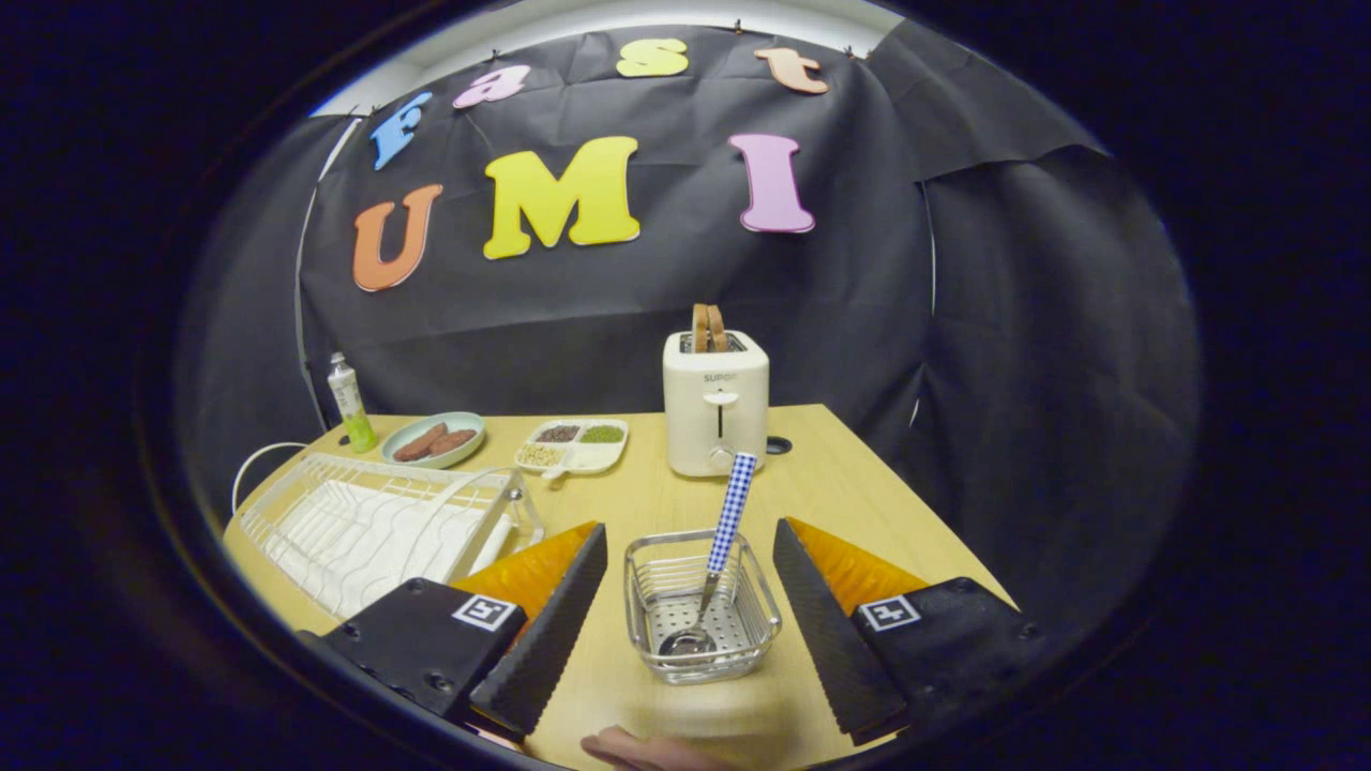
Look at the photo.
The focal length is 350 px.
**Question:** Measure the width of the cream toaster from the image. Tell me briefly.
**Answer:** 11.1cm, roughly.

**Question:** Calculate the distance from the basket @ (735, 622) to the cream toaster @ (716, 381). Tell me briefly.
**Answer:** 25.7cm

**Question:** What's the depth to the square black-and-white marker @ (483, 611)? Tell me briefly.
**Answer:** About 5.8cm from the camera.

